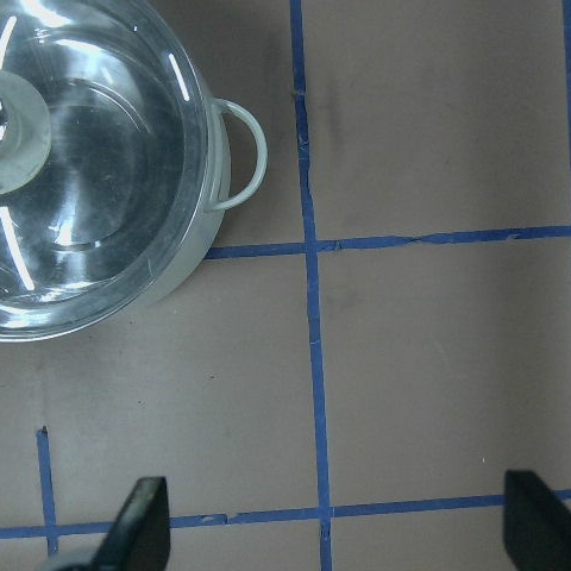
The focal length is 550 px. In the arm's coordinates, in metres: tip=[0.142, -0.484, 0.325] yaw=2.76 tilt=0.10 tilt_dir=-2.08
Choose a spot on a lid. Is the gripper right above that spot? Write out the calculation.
Lid: pixel (87, 215)
Where the gripper would land: (302, 352)
Offset right in the image ≈ -0.156 m
Offset up in the image ≈ 0.111 m
Image right, in the arm's axes = (cos(yaw), sin(yaw)) = (cos(2.76), sin(2.76)) = (-0.928, 0.372)
Image up, in the arm's axes = (-sin(yaw), cos(yaw)) = (-0.372, -0.928)
Move = offset right * image right + offset up * image up = -0.156 * (-0.928, 0.372) + 0.111 * (-0.372, -0.928) = (0.103, -0.161) m
Target = tip + move = (0.142, -0.484) + (0.103, -0.161) = (0.245, -0.645) m
Length of the move = sqrt(0.103^2 + (-0.161)^2) = 0.191 m
Lined up (within 0.02 m)? 0.191 >= 0.02, so no
